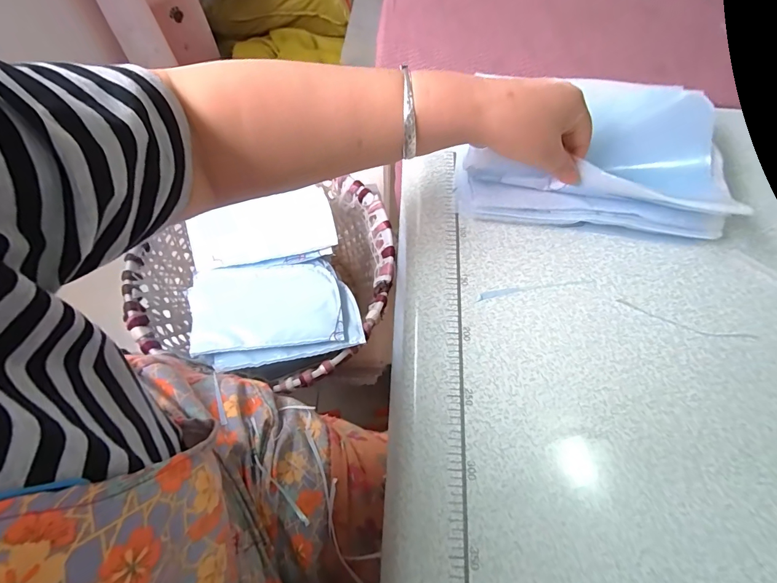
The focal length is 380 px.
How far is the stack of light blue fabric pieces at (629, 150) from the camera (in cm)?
36.0
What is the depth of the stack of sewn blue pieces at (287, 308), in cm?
55.1
